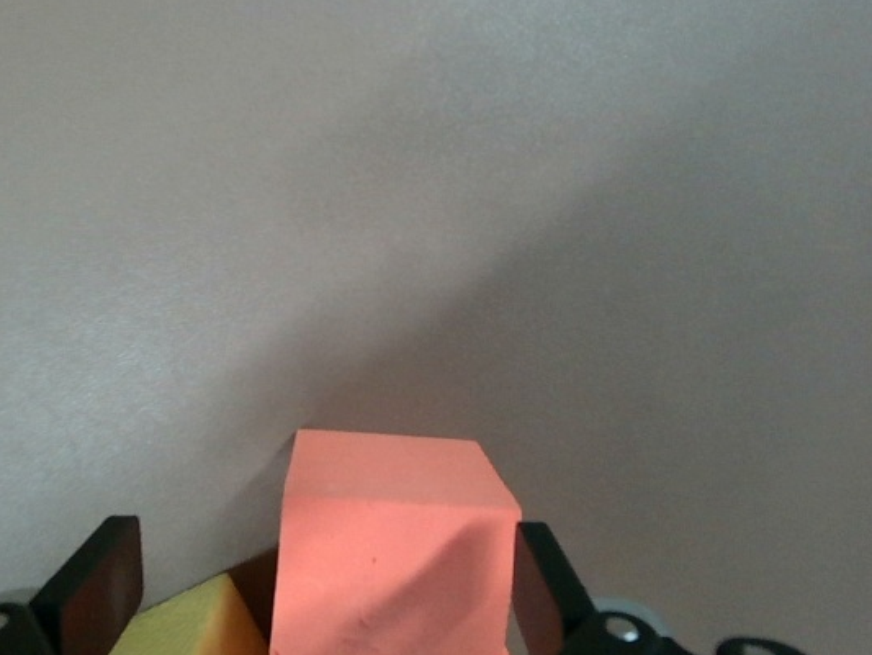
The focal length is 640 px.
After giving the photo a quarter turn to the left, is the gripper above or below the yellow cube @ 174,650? above
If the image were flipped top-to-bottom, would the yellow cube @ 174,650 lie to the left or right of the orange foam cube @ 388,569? left
